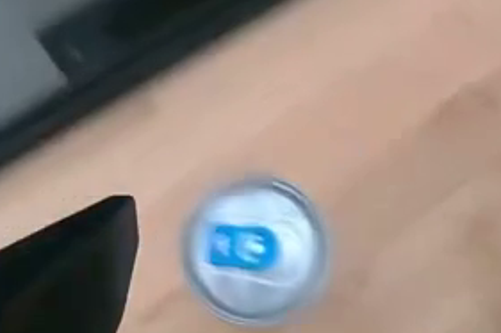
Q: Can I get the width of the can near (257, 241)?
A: Probably around 49 mm.
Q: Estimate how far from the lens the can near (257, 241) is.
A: The depth is 196 mm.
